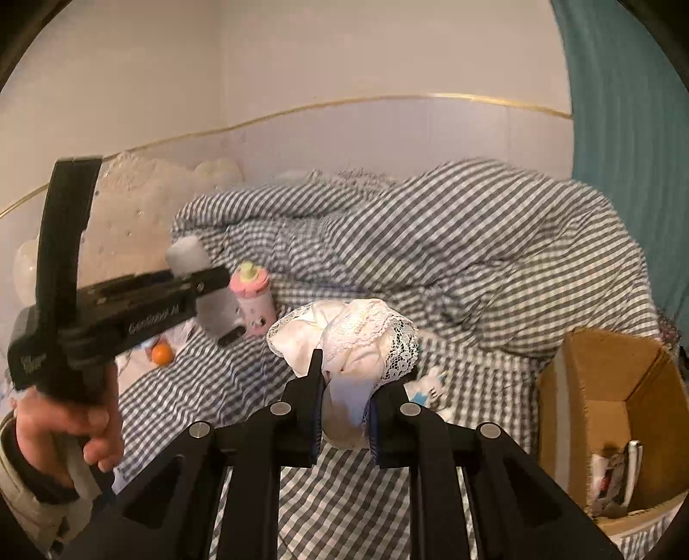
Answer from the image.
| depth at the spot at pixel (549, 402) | 26 cm. |
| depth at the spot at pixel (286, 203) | 63 cm. |
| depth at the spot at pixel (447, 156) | 107 cm. |
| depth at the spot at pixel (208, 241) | 66 cm. |
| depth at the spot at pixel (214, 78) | 127 cm. |
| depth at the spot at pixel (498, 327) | 41 cm. |
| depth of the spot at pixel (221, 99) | 139 cm. |
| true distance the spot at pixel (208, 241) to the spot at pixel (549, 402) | 82 cm. |
